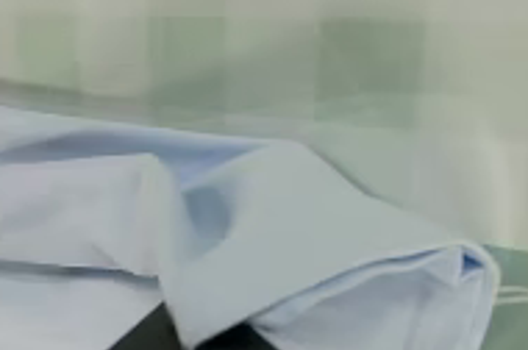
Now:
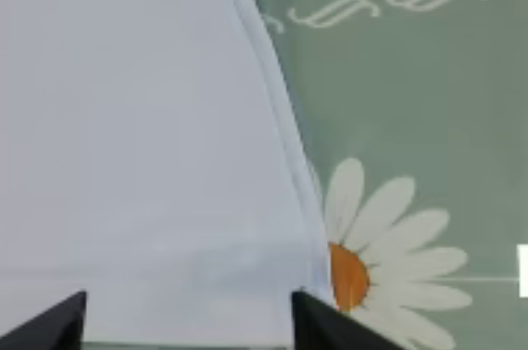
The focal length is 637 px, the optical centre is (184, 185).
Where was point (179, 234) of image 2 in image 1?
out of view
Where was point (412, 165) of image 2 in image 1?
out of view
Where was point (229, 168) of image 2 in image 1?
out of view
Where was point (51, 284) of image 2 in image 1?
out of view
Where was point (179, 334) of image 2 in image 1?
out of view
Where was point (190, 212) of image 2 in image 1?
out of view
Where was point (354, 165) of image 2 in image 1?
out of view
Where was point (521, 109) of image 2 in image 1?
out of view
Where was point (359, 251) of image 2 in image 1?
out of view
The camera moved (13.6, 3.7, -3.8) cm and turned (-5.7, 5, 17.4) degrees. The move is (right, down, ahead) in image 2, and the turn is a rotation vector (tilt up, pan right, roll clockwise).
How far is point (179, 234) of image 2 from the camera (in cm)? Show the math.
In image 1: out of view, so can't triangulate
Estimated depth ≈ 33.0 cm
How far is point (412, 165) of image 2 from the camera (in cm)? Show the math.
In image 1: out of view, so can't triangulate
Estimated depth ≈ 27.2 cm
